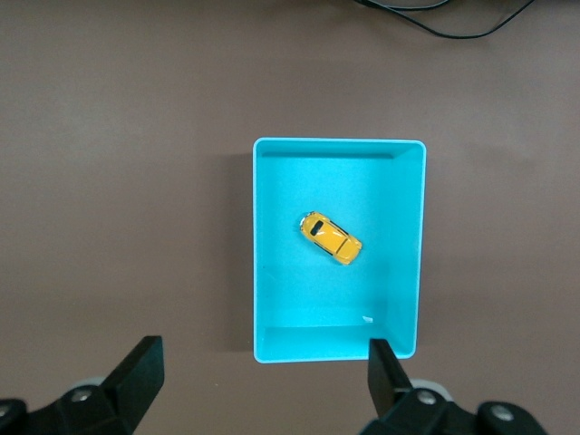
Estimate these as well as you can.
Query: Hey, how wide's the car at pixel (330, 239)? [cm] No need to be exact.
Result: 4 centimeters
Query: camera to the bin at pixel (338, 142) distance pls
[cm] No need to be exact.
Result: 49 centimeters
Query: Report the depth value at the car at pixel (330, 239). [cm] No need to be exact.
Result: 54 centimeters
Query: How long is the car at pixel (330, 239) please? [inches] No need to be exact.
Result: 4 inches
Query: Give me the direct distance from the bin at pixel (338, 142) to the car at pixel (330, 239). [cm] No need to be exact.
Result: 15 centimeters
